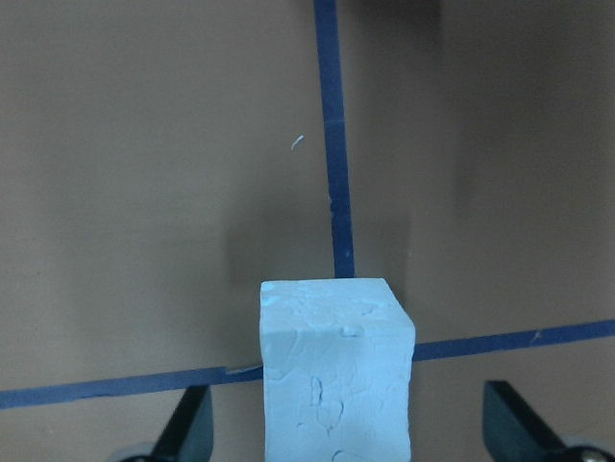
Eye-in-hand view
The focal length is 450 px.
Say whether pixel (150,171) is located less than 40 cm from the camera that shot this.
=> Yes
Compared with pixel (188,395), is pixel (76,363) closer to the camera?
=> No
Estimate the distance from the camera to pixel (577,181). Round it. Answer in a sentence.
=> It's 22 cm away.
How much further from the lens than pixel (376,447) is pixel (590,21)? Round it. Tell me briefly.
=> By about 3 cm.
What depth would a depth sensor at the camera report for pixel (292,347)? Round it. Answer in a sentence.
=> It's 16 cm away.
